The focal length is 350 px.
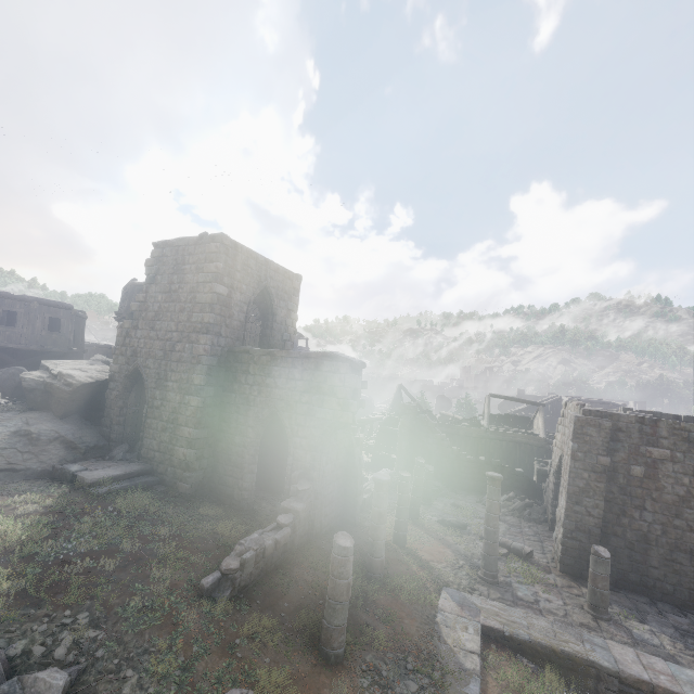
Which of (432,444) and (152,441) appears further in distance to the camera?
(432,444)

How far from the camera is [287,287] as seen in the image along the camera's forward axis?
18375mm

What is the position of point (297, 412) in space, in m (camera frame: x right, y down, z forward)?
(-1.84, 2.45, 12.94)

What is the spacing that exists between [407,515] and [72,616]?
436 inches

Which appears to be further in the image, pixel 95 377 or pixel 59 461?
pixel 95 377

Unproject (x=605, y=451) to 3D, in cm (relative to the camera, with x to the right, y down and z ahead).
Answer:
(1052, 426, 1412)

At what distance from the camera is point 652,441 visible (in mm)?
13922

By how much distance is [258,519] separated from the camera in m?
12.8

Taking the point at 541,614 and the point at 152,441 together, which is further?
the point at 152,441

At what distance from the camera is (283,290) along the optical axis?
18047mm

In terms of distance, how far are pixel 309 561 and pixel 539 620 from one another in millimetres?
7255

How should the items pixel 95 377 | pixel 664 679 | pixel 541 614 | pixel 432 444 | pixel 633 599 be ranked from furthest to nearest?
pixel 432 444, pixel 95 377, pixel 633 599, pixel 541 614, pixel 664 679

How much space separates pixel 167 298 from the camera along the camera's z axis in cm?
1511

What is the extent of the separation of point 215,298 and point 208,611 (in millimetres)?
10220

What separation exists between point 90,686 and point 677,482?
1887 cm

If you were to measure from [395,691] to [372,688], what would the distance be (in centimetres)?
58

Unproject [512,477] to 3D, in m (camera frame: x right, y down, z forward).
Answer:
(11.49, 9.08, 24.11)

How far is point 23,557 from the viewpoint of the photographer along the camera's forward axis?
807 cm

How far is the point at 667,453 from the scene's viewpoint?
1362 cm

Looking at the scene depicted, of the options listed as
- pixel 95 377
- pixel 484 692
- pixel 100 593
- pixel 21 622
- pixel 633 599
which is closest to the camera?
pixel 21 622

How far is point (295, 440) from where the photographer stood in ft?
42.1

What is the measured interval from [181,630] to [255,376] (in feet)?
27.0

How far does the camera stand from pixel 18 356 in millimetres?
22594
